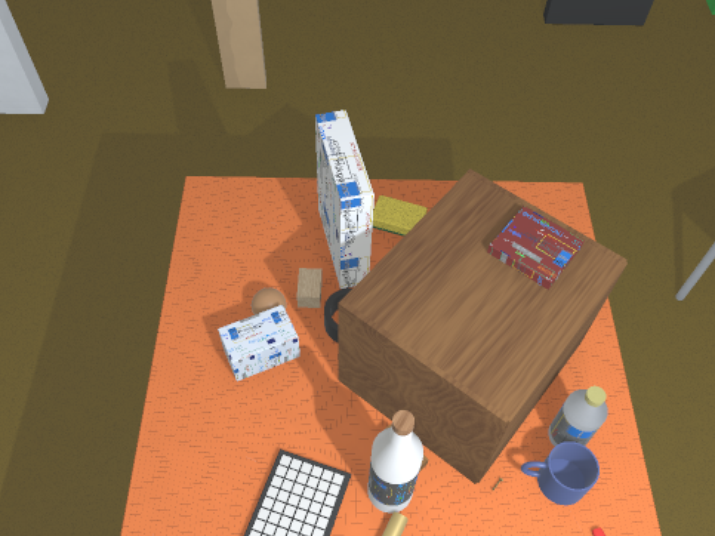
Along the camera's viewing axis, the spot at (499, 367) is 104 centimeters out.
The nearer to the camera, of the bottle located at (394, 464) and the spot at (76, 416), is the bottle located at (394, 464).
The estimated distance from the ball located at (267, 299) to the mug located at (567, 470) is 61 centimeters.
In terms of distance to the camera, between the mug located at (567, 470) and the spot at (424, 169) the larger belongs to the spot at (424, 169).
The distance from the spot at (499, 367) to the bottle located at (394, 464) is 21 centimeters.
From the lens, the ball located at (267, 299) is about 134 centimeters away.
